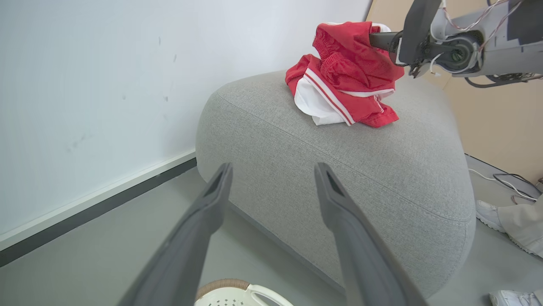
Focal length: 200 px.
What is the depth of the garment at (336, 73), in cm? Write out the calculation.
Physical size ≈ 21.4 cm
Endpoints: (287, 71), (402, 76)
Size in pixels = √((402 − 287)² + (76 − 71)²) = 115 px
Distance = focal length × physical size / size in pixels = 200 × 21.4 / 115 = 37.2 cm
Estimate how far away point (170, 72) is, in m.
0.464
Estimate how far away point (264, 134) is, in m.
0.368
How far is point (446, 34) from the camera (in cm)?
24.4
